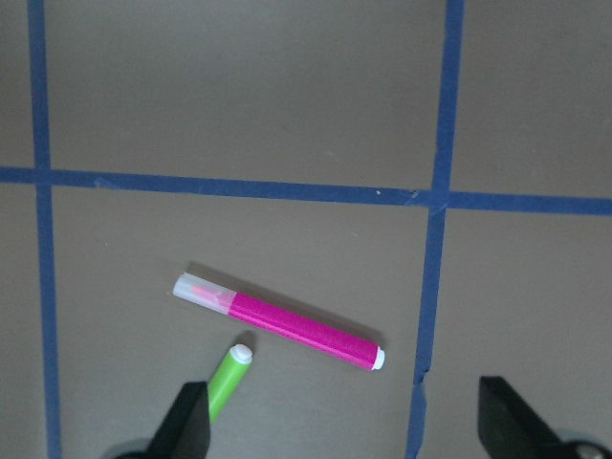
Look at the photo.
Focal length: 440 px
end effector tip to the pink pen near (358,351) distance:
3.9 inches
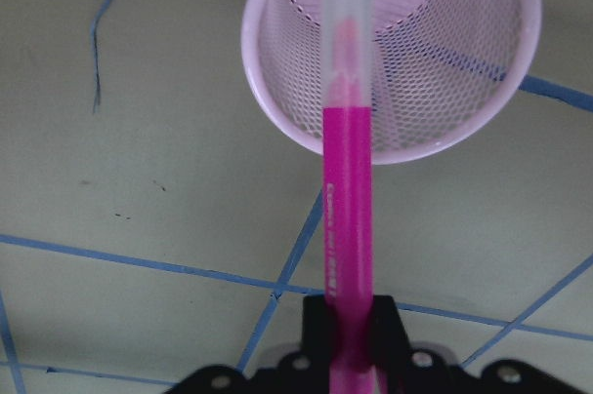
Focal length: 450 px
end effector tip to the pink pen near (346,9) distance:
4.2 inches
